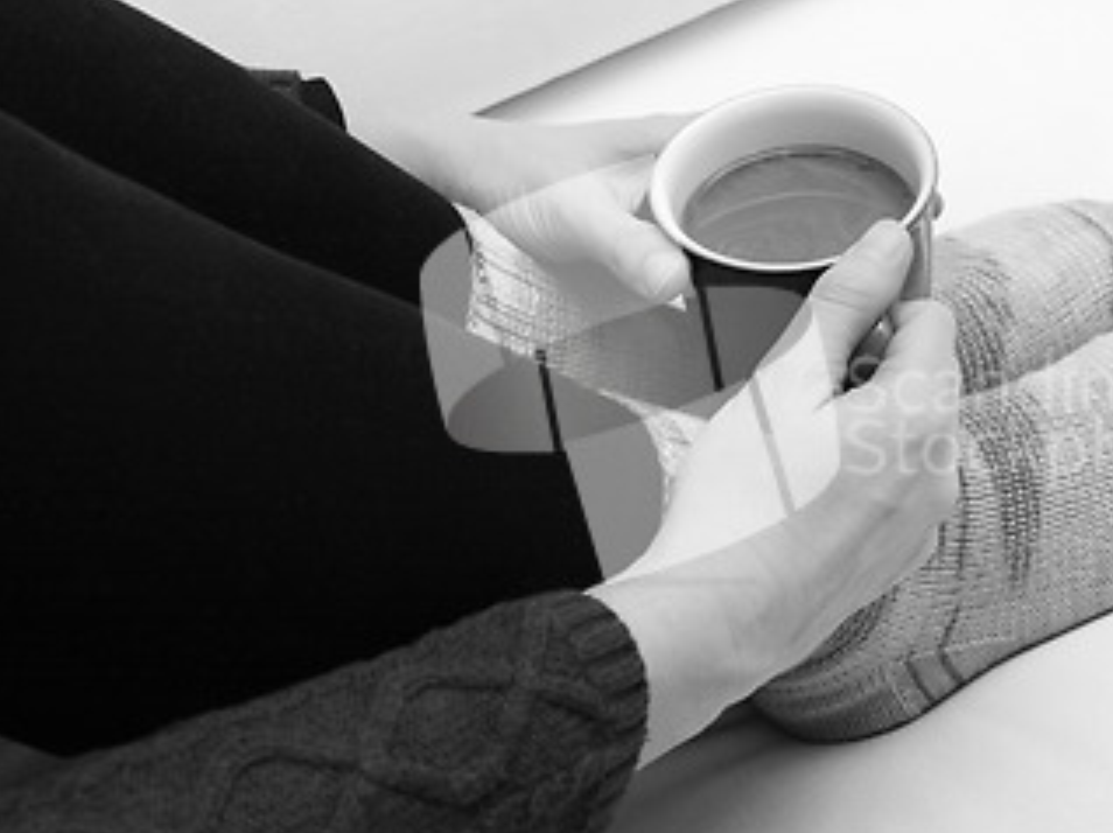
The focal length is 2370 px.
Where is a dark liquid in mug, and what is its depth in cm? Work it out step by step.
Location: (796, 204)
Endpoints: (684, 222), (911, 190)
Apparent size = sqrt((911 - 684)^2 + (222 - 190)^2) = 229 px
Actual size ≈ 7.2 cm
Distance = focal length * actual size / apparent size = 2370 * 7.2 / 229 = 74.5 cm
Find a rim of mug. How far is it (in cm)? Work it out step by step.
Location: (792, 264)
Endpoints: (656, 218), (929, 138)
Apparent size = sqrt((929 - 656)^2 + (218 - 138)^2) = 284 px
Actual size ≈ 8.7 cm
Distance = focal length * actual size / apparent size = 2370 * 8.7 / 284 = 72.6 cm
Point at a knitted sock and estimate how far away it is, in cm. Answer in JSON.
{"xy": [1065, 509], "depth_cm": 84.5}
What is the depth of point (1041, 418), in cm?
86.2
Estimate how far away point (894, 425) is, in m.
0.72
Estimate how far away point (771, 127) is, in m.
0.74
